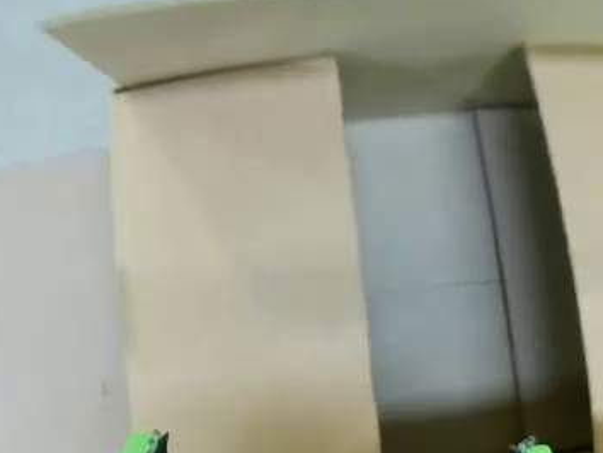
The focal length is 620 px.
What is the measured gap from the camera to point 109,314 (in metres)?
0.412

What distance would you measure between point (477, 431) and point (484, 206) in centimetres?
15.4

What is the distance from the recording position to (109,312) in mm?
412

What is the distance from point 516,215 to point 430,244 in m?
0.066

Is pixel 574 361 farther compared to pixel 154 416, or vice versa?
pixel 574 361

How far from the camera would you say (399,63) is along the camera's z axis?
13.17 inches

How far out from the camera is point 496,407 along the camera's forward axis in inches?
15.20

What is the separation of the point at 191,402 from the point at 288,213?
106mm

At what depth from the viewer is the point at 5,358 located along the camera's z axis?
0.408 metres

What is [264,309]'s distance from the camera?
300mm

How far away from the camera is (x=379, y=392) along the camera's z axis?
39.2 centimetres

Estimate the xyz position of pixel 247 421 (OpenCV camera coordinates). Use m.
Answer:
(-0.026, 0.095, 0.290)

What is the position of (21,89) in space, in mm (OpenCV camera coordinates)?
(-698, -360, 1424)

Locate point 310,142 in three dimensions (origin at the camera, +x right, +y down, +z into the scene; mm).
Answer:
(5, -43, 314)

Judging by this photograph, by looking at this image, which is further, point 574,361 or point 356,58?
point 574,361

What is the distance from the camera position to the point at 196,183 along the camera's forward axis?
31.3 centimetres

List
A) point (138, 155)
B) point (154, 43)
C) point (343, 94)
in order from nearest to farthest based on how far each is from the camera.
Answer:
1. point (154, 43)
2. point (138, 155)
3. point (343, 94)

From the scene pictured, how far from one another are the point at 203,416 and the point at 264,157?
0.439ft

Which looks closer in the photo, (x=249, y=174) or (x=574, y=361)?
(x=249, y=174)

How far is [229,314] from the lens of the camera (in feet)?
0.988

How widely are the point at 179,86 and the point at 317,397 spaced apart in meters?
0.178

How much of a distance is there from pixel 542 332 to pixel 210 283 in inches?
9.15

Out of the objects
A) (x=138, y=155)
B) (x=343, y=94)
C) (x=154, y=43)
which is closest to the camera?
(x=154, y=43)
